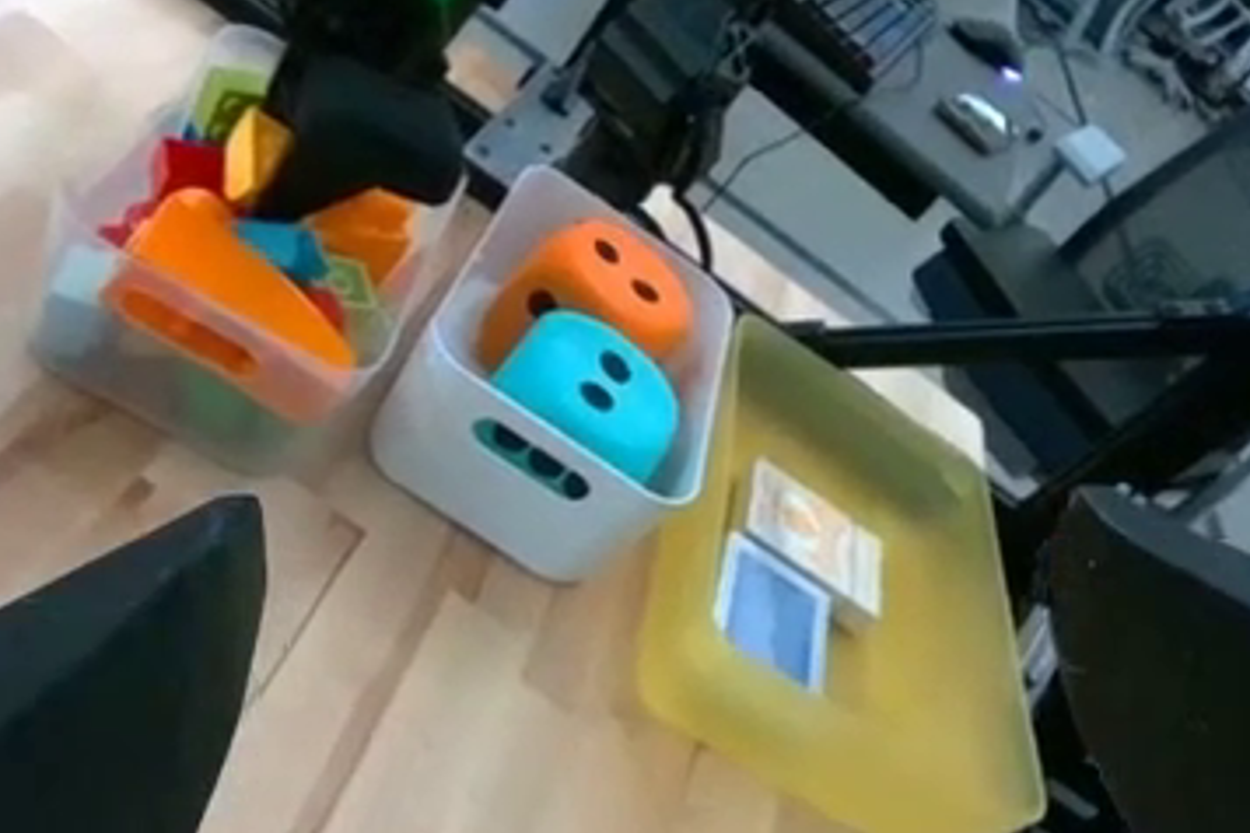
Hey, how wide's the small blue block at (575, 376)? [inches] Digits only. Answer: 3.1
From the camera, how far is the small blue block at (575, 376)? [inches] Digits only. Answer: 19.7
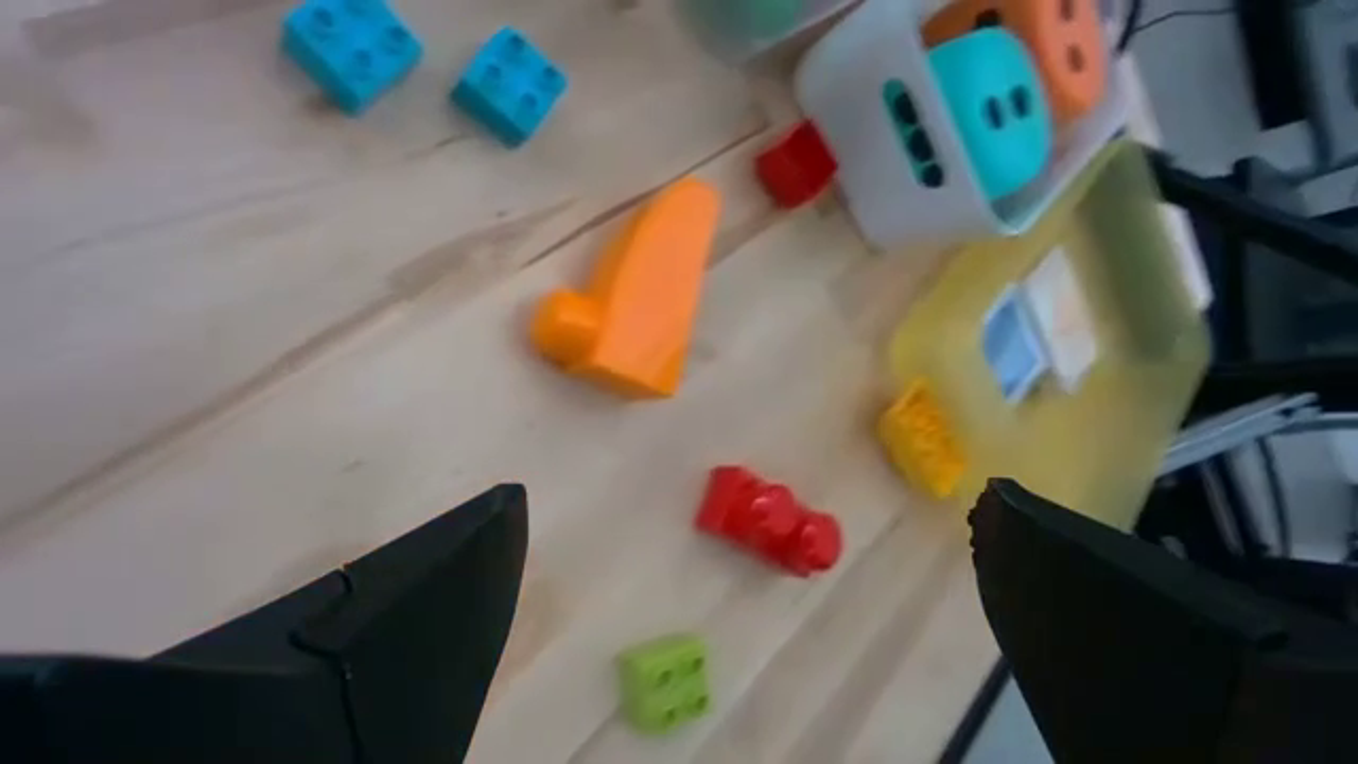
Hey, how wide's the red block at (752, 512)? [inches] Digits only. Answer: 1.3
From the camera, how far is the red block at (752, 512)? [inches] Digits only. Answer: 11.8
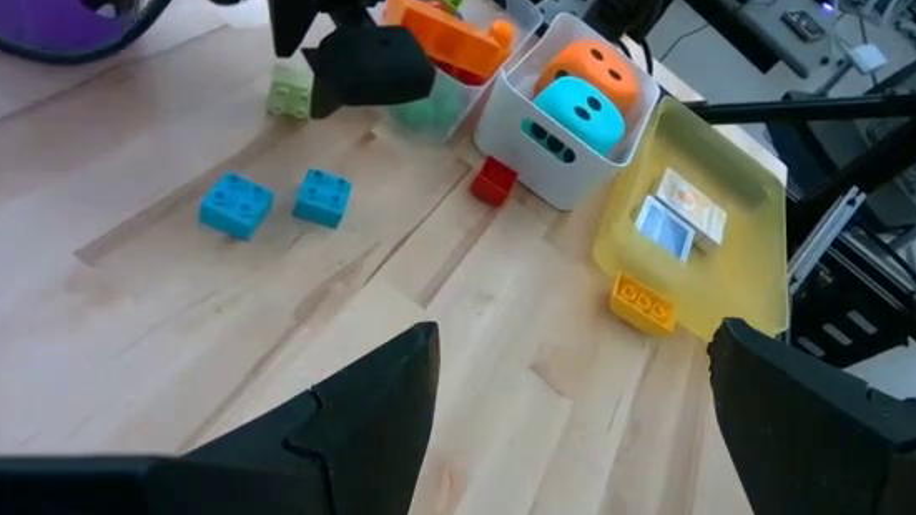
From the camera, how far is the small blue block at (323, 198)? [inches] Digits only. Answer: 14.8
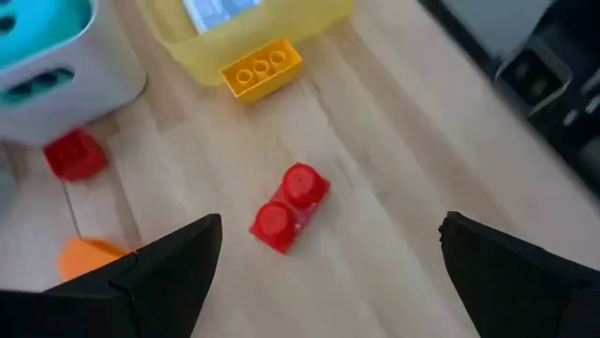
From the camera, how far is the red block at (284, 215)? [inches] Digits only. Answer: 7.9
